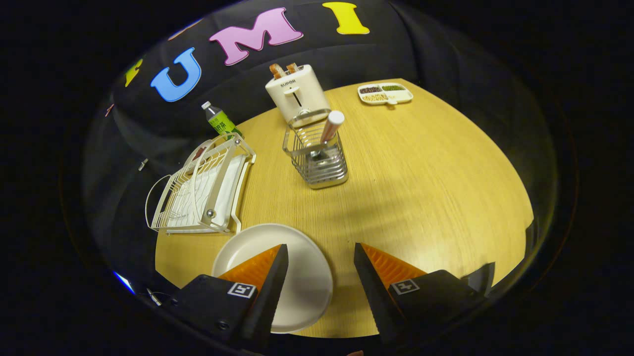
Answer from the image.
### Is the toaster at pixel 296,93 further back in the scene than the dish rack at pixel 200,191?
no

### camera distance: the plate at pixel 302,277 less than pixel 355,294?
no

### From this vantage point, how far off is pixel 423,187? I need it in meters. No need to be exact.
I'd estimate 0.20 meters.

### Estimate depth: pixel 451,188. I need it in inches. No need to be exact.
7 inches, roughly.

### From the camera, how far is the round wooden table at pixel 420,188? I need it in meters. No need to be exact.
Roughly 0.20 meters.

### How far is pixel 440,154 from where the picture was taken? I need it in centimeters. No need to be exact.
22 centimeters or so.

